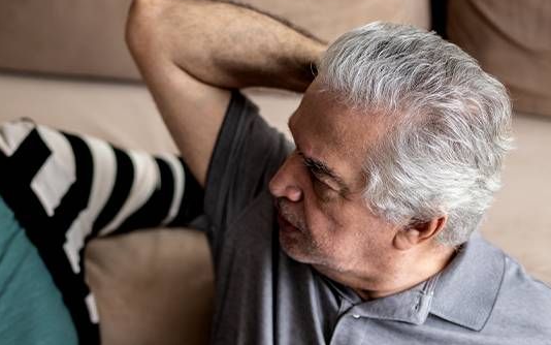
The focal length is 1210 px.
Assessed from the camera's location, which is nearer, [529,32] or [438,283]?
[438,283]

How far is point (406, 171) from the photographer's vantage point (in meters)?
1.29

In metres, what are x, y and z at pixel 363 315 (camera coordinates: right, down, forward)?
(0.10, 0.17, 1.40)

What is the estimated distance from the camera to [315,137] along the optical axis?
52.6 inches

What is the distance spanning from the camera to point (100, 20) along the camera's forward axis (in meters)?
2.04

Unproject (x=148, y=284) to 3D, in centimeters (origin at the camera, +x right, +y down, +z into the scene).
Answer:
(-18, 16, 168)

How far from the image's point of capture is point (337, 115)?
1316 mm

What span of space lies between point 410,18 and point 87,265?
28.6 inches

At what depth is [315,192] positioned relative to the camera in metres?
1.36

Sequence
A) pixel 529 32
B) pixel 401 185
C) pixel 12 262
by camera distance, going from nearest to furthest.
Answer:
pixel 401 185 → pixel 12 262 → pixel 529 32

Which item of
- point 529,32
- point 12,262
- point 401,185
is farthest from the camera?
point 529,32

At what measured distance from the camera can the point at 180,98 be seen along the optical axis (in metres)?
1.59

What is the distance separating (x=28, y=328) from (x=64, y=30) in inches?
27.3

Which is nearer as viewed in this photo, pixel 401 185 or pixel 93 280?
pixel 401 185

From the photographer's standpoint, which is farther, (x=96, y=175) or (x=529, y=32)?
(x=529, y=32)

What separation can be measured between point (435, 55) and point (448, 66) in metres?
0.02

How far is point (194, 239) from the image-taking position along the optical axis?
175cm

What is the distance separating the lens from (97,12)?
2.04m

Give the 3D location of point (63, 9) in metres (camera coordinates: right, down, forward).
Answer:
(-0.36, -0.27, 2.04)

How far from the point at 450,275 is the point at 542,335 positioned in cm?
12

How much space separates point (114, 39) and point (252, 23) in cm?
50

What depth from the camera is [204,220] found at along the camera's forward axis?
1.69m

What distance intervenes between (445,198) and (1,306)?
1.91ft
